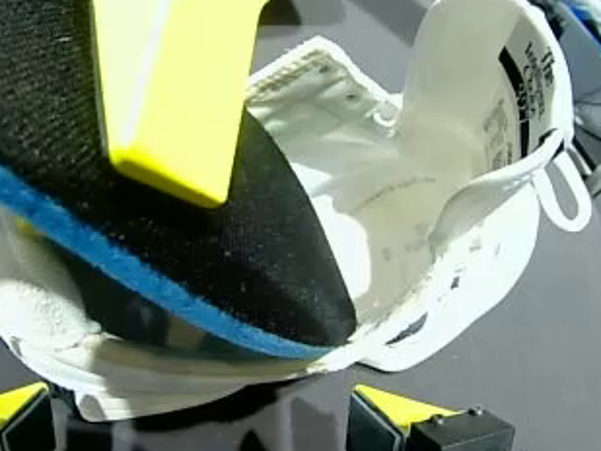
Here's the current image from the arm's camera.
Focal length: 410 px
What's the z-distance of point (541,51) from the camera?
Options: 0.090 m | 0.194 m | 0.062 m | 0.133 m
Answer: 0.090 m
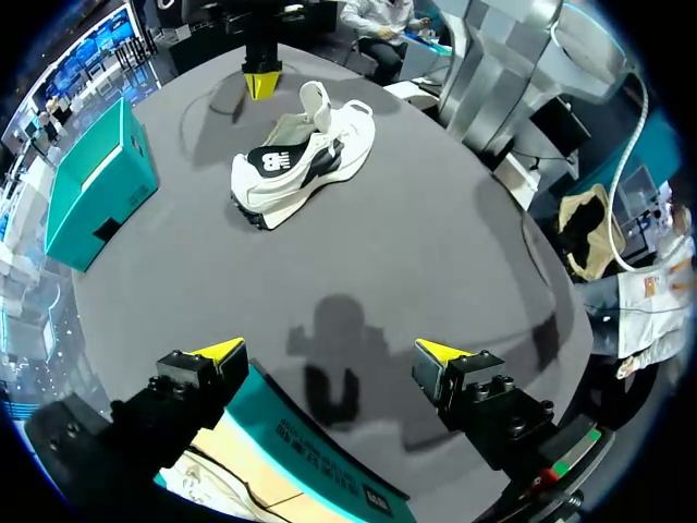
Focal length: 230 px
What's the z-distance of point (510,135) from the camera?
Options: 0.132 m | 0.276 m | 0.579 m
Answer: 0.579 m
